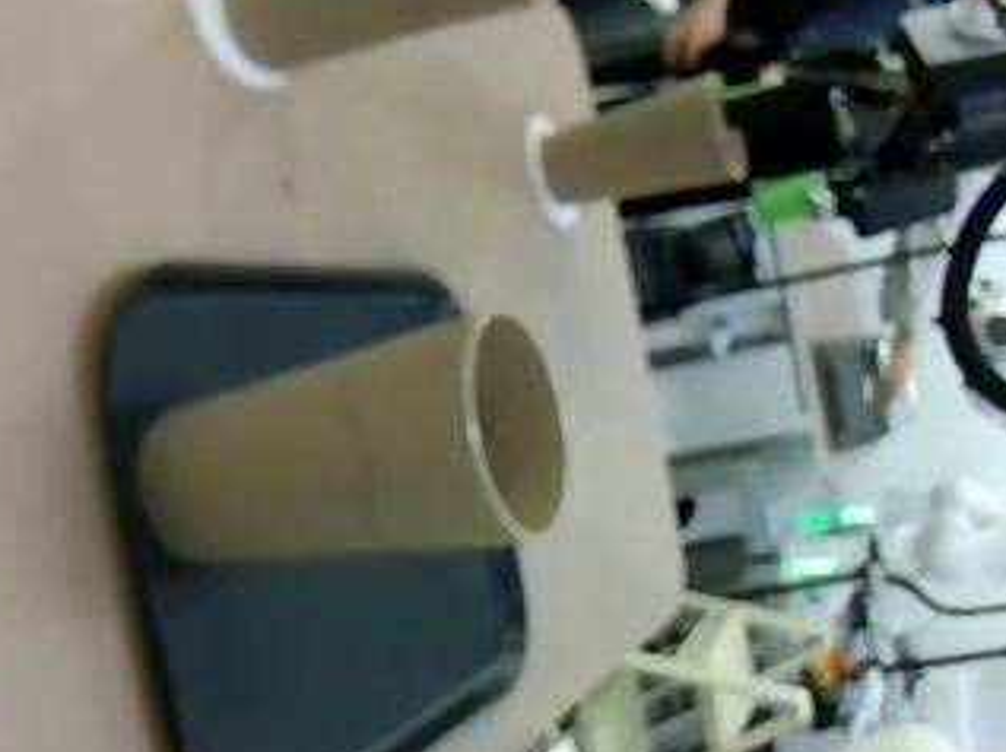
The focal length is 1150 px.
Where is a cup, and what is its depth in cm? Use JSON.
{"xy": [414, 445], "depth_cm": 38.9}
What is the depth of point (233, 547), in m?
0.447
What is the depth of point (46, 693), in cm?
39.7
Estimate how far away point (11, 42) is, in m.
0.420
